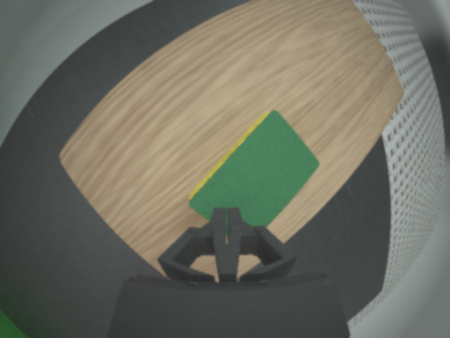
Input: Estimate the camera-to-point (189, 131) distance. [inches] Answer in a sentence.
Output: In this image, the depth of point (189, 131) is roughly 6.4 in.
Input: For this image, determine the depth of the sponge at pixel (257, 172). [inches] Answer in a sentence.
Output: The camera sees the sponge at pixel (257, 172) at a depth of 5.8 in.
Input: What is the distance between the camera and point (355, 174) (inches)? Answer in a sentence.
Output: The range from the camera to point (355, 174) is 8.0 in.
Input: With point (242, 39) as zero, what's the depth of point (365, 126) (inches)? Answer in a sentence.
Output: The front-to-back separation from point (242, 39) back to point (365, 126) is 1.6 in.
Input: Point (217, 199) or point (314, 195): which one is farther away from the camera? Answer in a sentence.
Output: Of point (217, 199) and point (314, 195), the one farther from the camera is point (314, 195).
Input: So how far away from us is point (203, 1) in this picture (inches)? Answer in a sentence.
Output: In camera coordinates, point (203, 1) has a depth of 5.5 in.
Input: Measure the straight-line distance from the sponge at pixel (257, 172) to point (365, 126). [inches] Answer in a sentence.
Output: From the sponge at pixel (257, 172) to point (365, 126) it is 7.5 in.
